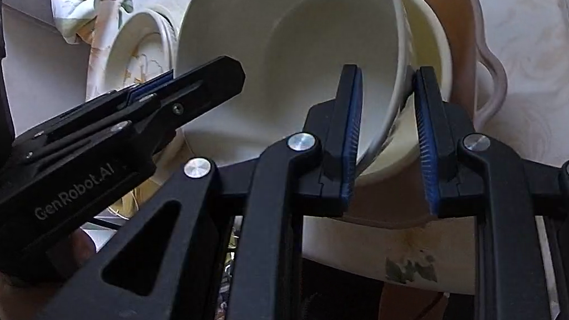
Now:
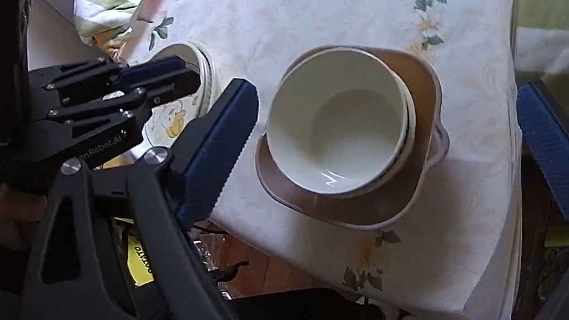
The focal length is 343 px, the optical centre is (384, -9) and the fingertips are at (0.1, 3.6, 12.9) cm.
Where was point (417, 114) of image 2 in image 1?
[449, 40]
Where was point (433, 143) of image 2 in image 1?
[481, 83]
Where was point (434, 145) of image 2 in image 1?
[482, 87]
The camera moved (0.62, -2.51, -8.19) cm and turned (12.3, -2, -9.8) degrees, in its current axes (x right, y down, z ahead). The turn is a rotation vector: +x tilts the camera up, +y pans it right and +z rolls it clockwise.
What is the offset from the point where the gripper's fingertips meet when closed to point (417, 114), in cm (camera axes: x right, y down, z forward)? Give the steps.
Match in image 1: (449, 40)
Lens distortion: small
With the camera's turn undone = (449, 40) rotated by (-12.3, 2, 9.8) degrees = (449, 132)
Disparity in x = 449 − 417 = 32 px
Pixels from centre = 449 − 384 = 65 px
Depth = (focal length × move right − pixels from centre × move ahead) ÷ disparity = (343 × 0.62 − 65 × (-8.19)) ÷ 32 = (212.66 − (-532.35)) ÷ 32 = 745.01 ÷ 32 = 23.3 cm
Right of the camera ≈ 2.3 cm
Down from the camera ≈ 8.8 cm
From the fingertips = (right, down, depth) − fingertips = (2.3, 8.8, 23.3) − (0.1, 3.6, 12.9) = (2.2, 5.2, 10.4) cm
Would the fingertips close on that exact spot? no
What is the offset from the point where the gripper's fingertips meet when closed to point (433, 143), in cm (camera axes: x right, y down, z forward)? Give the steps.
Match in image 1: (481, 83)
Lens distortion: significant, but it mostly cancels in the depth
With the camera's turn undone = (481, 83) rotated by (-12.3, 2, 9.8) degrees = (478, 188)
Disparity in x = 478 − 433 = 45 px
Pixels from centre = 478 − 384 = 94 px
Depth = (focal length × move right − pixels from centre × move ahead) ÷ disparity = (343 × 0.62 − 94 × (-8.19)) ÷ 45 = (212.66 − (-769.86)) ÷ 45 = 982.52 ÷ 45 = 21.8 cm
Right of the camera ≈ 3.4 cm
Down from the camera ≈ 10.4 cm
From the fingertips = (right, down, depth) − fingertips = (3.4, 10.4, 21.8) − (0.1, 3.6, 12.9) = (3.3, 6.8, 8.9) cm
Would the fingertips close on that exact spot? no
